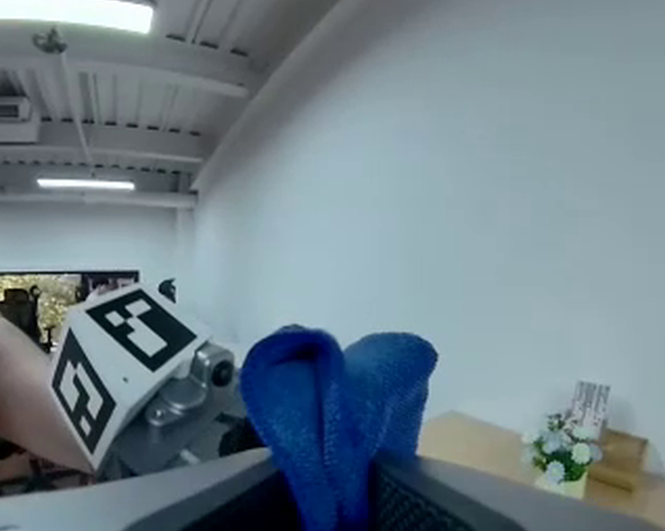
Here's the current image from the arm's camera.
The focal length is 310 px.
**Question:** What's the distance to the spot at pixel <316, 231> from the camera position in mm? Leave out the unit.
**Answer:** 1647

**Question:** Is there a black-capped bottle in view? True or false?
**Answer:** False

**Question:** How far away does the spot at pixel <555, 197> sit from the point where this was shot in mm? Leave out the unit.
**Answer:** 731

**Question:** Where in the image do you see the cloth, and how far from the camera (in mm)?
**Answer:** <318, 498>, 77 mm

